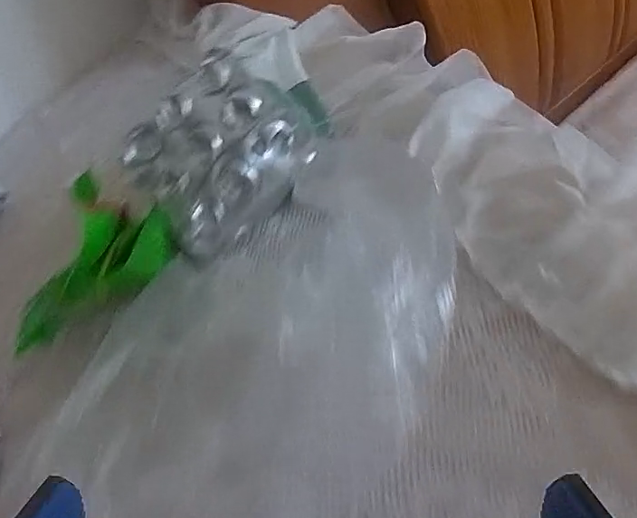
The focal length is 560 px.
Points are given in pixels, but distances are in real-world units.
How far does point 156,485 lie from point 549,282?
16.9 centimetres

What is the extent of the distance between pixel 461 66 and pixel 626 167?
0.110 m

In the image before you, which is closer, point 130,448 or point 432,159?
point 130,448

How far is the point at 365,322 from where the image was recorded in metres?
0.216

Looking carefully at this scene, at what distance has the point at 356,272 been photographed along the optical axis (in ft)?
0.761

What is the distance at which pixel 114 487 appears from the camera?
0.661 feet

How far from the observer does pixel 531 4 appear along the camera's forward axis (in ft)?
1.732

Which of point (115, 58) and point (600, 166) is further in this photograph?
point (115, 58)

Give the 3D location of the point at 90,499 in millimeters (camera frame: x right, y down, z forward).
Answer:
(-95, 97, 201)

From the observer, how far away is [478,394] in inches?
7.28

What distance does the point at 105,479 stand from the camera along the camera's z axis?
205 mm

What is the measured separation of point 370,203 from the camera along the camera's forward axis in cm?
25.1

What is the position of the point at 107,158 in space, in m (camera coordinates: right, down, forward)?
(-0.138, -0.068, 0.346)

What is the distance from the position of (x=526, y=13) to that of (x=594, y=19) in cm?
16.4

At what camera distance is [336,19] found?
13.38 inches

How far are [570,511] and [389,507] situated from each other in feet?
0.289

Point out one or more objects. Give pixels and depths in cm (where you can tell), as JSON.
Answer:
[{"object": "clear bag", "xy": [304, 346]}, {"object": "green wrapper", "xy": [105, 264], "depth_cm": 23.1}]

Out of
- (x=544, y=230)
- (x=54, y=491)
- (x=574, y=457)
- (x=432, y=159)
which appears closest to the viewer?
(x=54, y=491)
